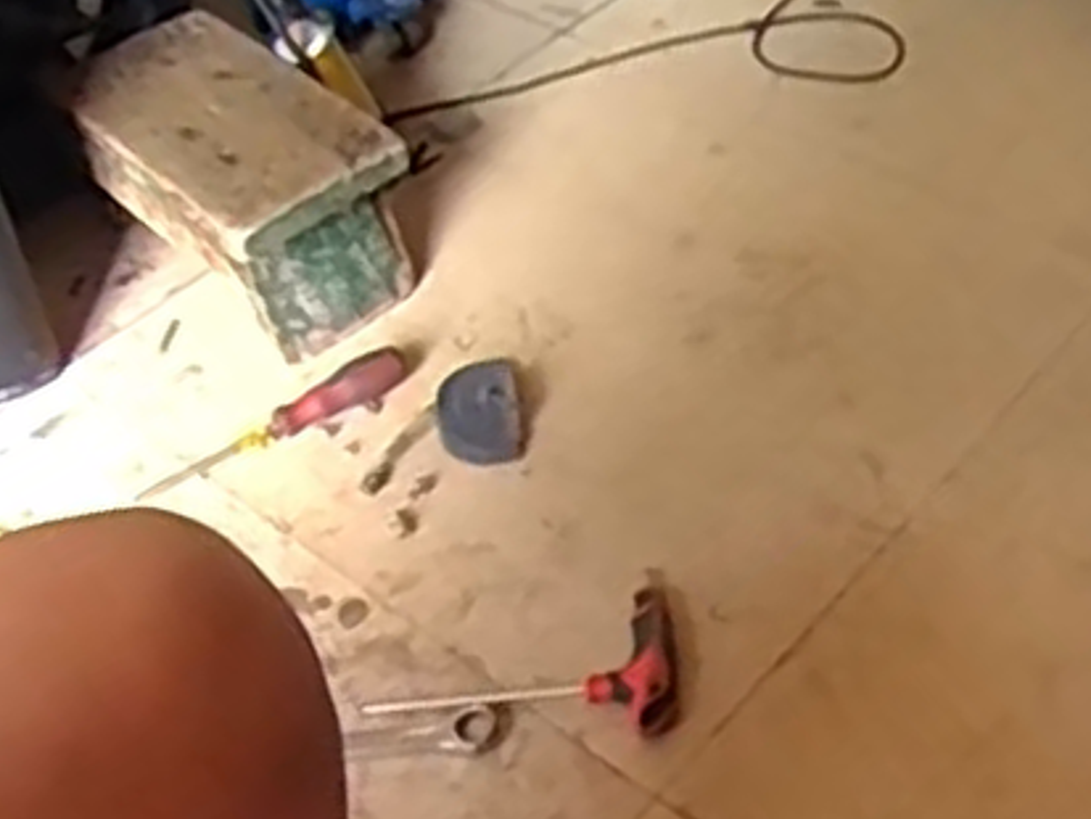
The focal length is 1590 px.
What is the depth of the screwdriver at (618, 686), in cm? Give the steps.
Opposite edges: (362, 717), (665, 588)
True size across the line of sight ≈ 20.7 cm
Size in the image = √((665 − 362)² + (717 − 588)²) = 329 px
Distance from the camera = focal length × true size ÷ size in the image = 1590 × 20.7 ÷ 329 = 100.0 cm
